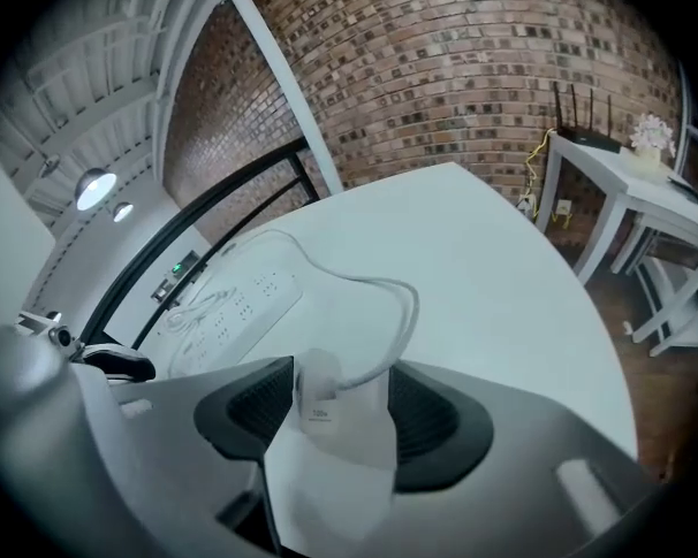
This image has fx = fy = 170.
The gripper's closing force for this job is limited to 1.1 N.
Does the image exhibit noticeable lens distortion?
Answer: Yes, the image shows pronounced wide-angle distortion with dark, rounded corners.
Give me the range from the camera to the spot at (199, 162). Use cm.
Answer: 158.4
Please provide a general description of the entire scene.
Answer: A gripper holds a white block-shaped object with a cable attached above a white tabletop, on which a white power strip also rests. Behind the table are a black railing and a brick wall, while a smaller white table at the right holds a black device with antennas and some flowers. Lamps hang from the ceiling at the left.
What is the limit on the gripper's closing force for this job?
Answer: The gripper's closing force is limited to 1.1 N.
Distance of the charger near (320, 414) from the lens in cm?
Answer: 11.3
Estimate the true distance between the spot at (280, 159) and the charger near (320, 414). Use cm.
Answer: 117.0
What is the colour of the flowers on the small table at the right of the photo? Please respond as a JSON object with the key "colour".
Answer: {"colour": "white"}
